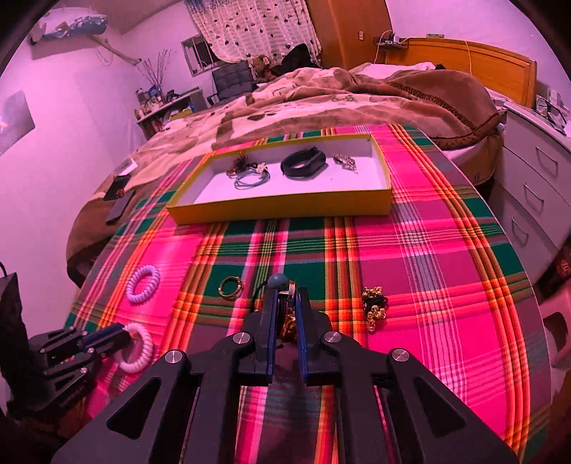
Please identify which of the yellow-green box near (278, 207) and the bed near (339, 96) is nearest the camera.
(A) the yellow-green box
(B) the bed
A
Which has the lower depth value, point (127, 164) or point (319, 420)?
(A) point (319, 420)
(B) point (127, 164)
A
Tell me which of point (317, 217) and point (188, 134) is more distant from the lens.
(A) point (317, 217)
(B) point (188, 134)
B
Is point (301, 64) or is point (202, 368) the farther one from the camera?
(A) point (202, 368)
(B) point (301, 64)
B
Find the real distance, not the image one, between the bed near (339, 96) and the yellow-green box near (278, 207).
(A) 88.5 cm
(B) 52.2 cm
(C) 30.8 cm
A
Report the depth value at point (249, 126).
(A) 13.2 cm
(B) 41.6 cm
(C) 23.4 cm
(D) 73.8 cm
D
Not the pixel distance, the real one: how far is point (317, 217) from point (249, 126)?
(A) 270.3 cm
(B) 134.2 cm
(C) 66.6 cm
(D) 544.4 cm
C
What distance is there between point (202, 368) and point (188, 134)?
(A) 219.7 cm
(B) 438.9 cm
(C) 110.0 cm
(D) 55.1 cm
C
